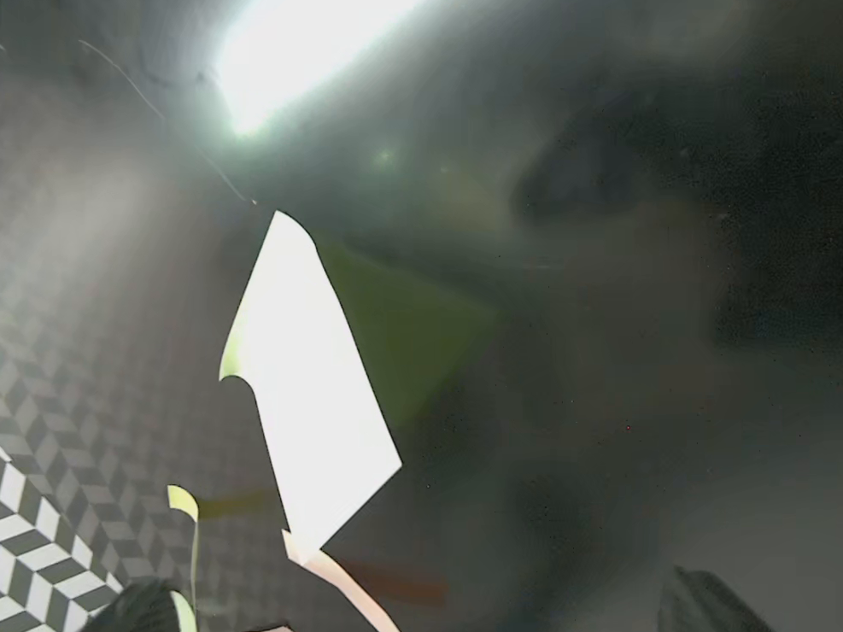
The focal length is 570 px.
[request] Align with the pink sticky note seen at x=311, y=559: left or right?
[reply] left
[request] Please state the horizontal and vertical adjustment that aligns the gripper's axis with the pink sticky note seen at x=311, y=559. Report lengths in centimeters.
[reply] left 2.7, down 10.8
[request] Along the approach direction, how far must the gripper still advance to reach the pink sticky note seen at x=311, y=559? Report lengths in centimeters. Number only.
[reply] 9.1
